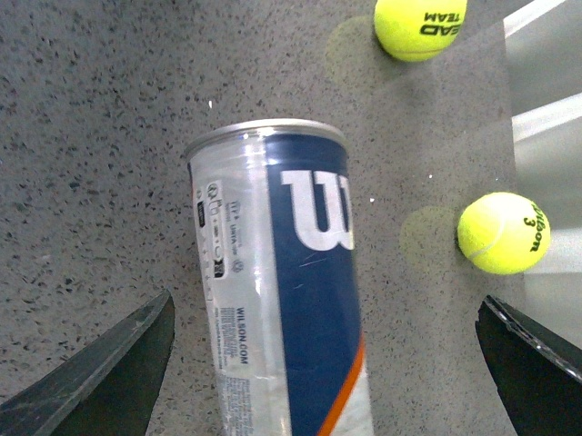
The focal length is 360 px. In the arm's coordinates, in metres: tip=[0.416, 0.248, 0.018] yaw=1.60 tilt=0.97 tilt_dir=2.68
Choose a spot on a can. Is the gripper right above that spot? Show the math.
Can: at (283, 282)
Where the gripper would land: (281, 306)
Error right in the picture ≈ 0.000 m
Error up in the picture ≈ 0.008 m
Picture right, in the arm's axes = (cos(yaw), sin(yaw)) = (cos(1.60), sin(1.60)) = (-0.029, 1.000)
Picture up, in the arm's axes = (-sin(yaw), cos(yaw)) = (-1.000, -0.029)
Move = error right × picture right + error up × picture up = 0.000 × (-0.029, 1.000) + 0.008 × (-1.000, -0.029) = (-0.008, 0.000) m
New position = tip + move = (0.416, 0.248) + (-0.008, 0.000) = (0.408, 0.248) m
Distance to move = √((-0.008)² + 0.000²) = 0.008 m
Lined up (within 0.02 m)? 0.008 < 0.02, so yes
